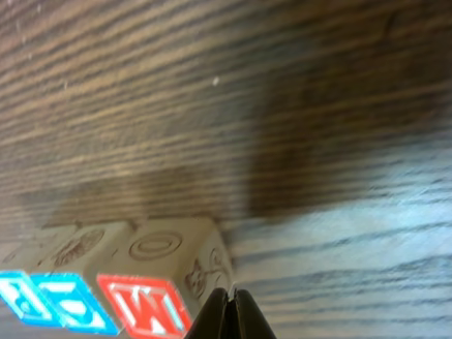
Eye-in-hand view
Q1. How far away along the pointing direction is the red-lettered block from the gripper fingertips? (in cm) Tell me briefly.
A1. About 0.7 cm.

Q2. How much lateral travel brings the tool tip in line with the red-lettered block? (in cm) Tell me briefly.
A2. Should be 2.5 cm left.

